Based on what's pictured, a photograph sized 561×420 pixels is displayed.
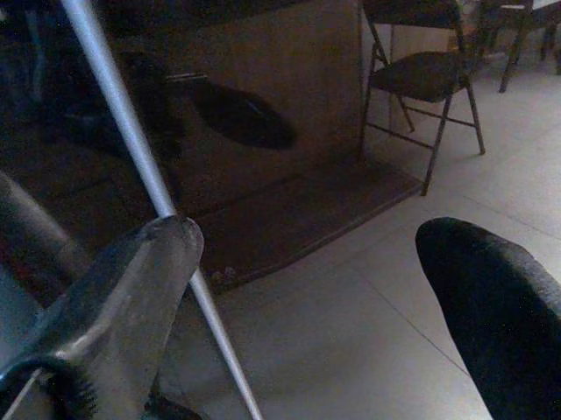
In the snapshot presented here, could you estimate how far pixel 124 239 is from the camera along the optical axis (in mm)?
77

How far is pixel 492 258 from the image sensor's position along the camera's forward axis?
0.07m

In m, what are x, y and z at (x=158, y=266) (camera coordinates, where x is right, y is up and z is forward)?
(-0.025, -0.012, 0.073)

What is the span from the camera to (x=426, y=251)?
9.6 centimetres

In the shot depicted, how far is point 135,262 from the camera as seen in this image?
0.221 feet

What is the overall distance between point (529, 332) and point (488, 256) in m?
0.01

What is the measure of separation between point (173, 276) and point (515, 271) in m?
0.07

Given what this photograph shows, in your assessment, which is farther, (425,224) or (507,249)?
(425,224)

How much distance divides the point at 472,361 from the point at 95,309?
7.6cm

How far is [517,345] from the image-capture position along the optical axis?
64 millimetres

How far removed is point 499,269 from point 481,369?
0.074ft

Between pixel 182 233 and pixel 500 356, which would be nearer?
pixel 500 356

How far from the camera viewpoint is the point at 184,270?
8.9 cm

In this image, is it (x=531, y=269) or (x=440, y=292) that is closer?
(x=531, y=269)

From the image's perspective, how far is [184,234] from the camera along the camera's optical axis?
0.319 ft

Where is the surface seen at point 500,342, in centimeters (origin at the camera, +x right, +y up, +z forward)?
(4.3, -2.7, 6.9)

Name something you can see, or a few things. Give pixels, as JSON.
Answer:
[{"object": "folding chair", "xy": [429, 78]}]

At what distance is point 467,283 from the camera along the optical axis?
0.08 metres
